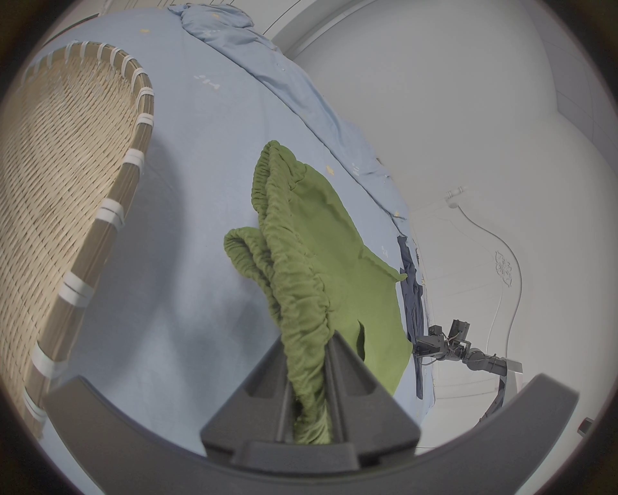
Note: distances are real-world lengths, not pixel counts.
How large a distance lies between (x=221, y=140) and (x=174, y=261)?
163 mm

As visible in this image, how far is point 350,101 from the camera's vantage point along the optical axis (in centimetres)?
106.4

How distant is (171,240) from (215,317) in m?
0.072

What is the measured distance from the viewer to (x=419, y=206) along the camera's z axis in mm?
1263

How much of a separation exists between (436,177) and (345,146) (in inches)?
52.22

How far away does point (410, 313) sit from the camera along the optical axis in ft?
1.756

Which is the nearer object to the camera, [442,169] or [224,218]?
[224,218]

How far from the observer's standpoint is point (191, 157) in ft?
0.459

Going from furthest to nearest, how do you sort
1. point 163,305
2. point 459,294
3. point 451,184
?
point 451,184
point 459,294
point 163,305

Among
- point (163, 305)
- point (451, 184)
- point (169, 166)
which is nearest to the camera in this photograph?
point (163, 305)

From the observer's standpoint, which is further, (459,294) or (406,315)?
(459,294)

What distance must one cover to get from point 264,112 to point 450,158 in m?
1.866

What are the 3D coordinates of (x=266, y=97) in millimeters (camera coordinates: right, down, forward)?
(-97, -346, 298)

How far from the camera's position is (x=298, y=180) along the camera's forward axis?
122 millimetres

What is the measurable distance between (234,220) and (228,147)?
105 millimetres

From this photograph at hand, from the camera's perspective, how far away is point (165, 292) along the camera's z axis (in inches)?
3.81

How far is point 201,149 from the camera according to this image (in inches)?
5.92

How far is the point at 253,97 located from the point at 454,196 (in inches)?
58.72

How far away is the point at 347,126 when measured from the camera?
54.4 centimetres

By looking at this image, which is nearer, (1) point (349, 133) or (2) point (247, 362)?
(2) point (247, 362)

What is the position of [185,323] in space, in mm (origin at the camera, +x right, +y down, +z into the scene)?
(-92, 57, 100)

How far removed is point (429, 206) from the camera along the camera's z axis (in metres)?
1.167

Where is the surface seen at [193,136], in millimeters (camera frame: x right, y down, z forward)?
(-132, -127, 145)
